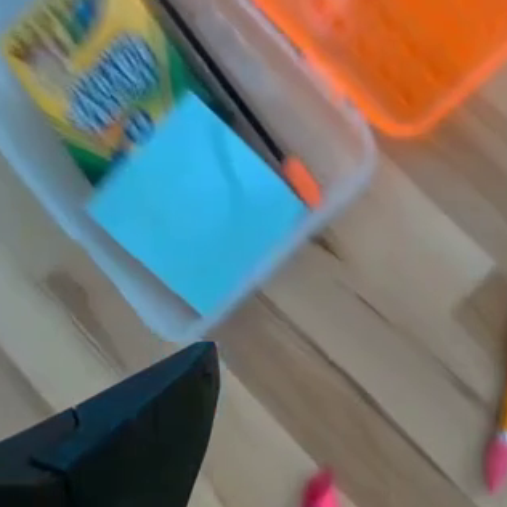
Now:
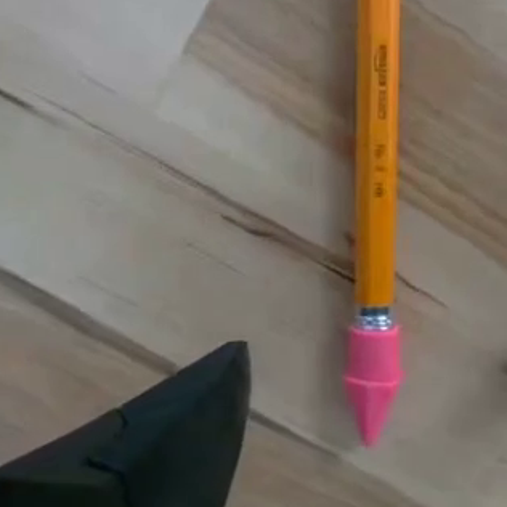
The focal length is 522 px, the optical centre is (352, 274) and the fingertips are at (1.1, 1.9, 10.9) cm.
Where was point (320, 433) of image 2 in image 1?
[464, 484]
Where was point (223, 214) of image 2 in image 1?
[450, 379]
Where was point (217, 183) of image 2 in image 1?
[450, 366]
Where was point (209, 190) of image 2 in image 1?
[446, 368]
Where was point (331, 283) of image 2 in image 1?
[488, 418]
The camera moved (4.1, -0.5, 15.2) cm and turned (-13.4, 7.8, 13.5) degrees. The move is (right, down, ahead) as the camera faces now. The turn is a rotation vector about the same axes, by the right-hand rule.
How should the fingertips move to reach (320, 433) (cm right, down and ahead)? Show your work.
In image 1: (464, 484)
Lens distortion: small
With the camera's turn undone = (464, 484) rotated by (13.4, -7.8, -13.5) degrees = (416, 329)
Shift in y = 329 - 433 = -104 px
Pixels from centre = 329 - 274 = 55 px
Depth = (focal length * move down - pixels from centre * move ahead) / shift = (522 * (-0.5) - 55 * 15.2) / (-104) = (-261 - 836) / (-104) = -1097 / (-104) = 10.5 cm
Right of the camera = (x - centre x) * depth / focal length = (320 - 352) * 10.5 / 522 = -0.6 cm
Down from the camera = (y - centre y) * depth / focal length = (433 - 274) * 10.5 / 522 = 3.2 cm
From the fingertips = (right, down, depth) - fingertips = (-0.6, 3.2, 10.5) - (1.1, 1.9, 10.9) = (-1.7, 1.3, -0.4) cm
Would closing now pinch that exact spot? maybe
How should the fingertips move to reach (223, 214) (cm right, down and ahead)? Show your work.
In image 1: (450, 379)
Lens distortion: small
With the camera's turn undone = (450, 379) rotated by (13.4, -7.8, -13.5) degrees = (384, 239)
Shift in x = 384 - 223 = 161 px
Pixels from centre = 384 - 352 = 32 px
Depth = (focal length * move right - pixels from centre * move ahead) / shift = (522 * 4.1 - 32 * 15.2) / 161 = (2140.2 - 486.4) / 161 = 1653.8 / 161 = 10.3 cm
Right of the camera = (x - centre x) * depth / focal length = (223 - 352) * 10.3 / 522 = -2.5 cm
Down from the camera = (y - centre y) * depth / focal length = (214 - 274) * 10.3 / 522 = -1.2 cm
From the fingertips = (right, down, depth) - fingertips = (-2.5, -1.2, 10.3) - (1.1, 1.9, 10.9) = (-3.6, -3.1, -0.6) cm
Would closing now pinch that exact spot? no
